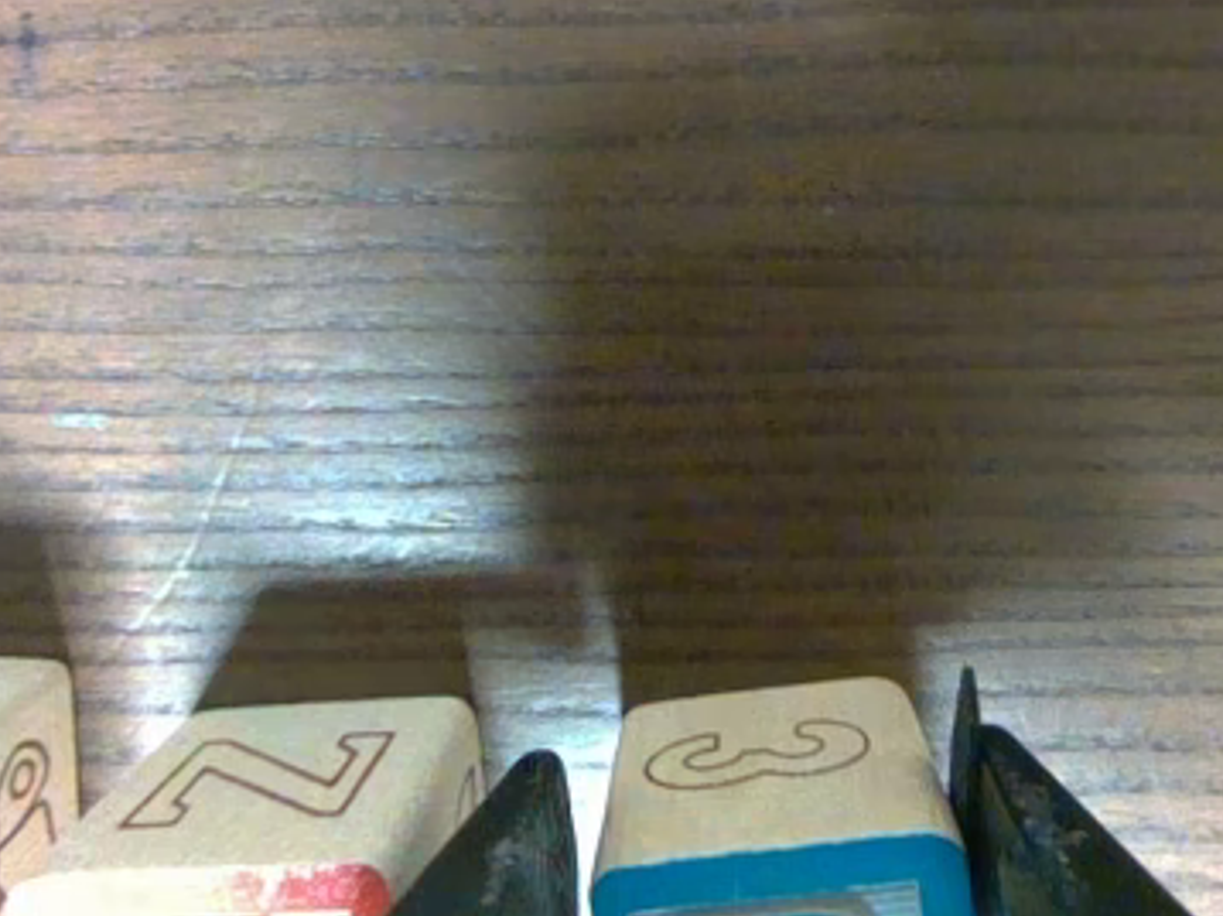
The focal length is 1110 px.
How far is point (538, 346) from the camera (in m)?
0.106
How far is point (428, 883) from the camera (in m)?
0.071
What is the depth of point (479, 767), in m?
0.111
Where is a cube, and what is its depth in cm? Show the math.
Pixel: (777, 873)
Edges: (595, 872), (964, 865)
Size in pixels = √((964 - 595)² + (872 - 865)²) = 369 px
True size ≈ 2.7 cm
Depth = focal length × true size / size in pixels = 1110 × 2.7 / 369 = 8.1 cm
